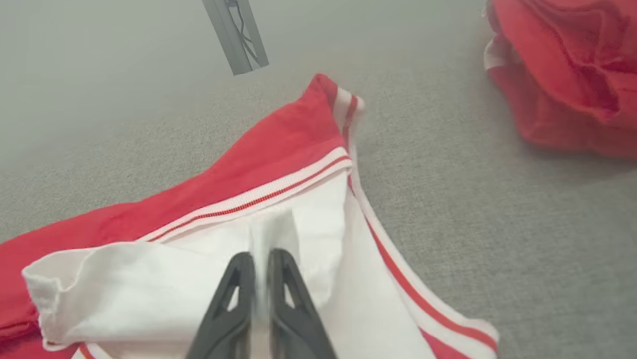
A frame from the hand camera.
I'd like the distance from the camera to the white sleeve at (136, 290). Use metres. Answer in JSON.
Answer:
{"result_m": 0.130}
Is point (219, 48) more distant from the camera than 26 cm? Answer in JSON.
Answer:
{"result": true}
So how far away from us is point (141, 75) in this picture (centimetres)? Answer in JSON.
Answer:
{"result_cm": 65.9}
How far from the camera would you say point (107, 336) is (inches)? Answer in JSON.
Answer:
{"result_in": 4.9}
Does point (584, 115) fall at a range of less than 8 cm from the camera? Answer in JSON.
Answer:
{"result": false}
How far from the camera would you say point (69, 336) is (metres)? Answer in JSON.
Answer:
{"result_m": 0.128}
